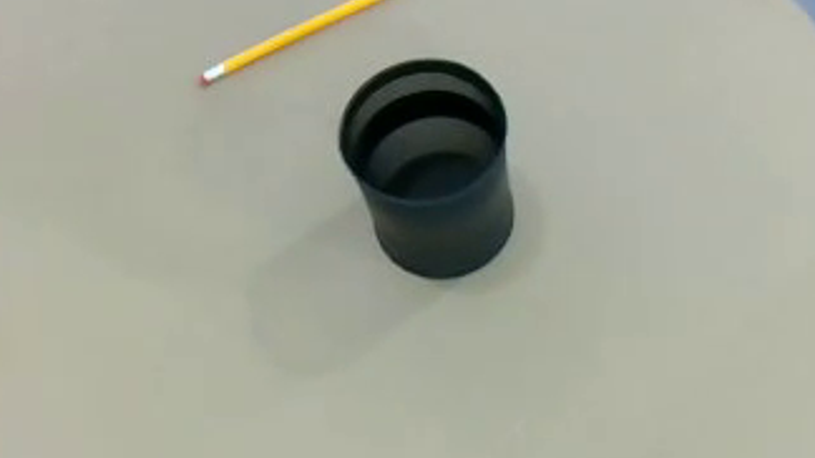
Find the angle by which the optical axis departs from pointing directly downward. About 26 deg.
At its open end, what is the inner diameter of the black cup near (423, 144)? About 75 mm.
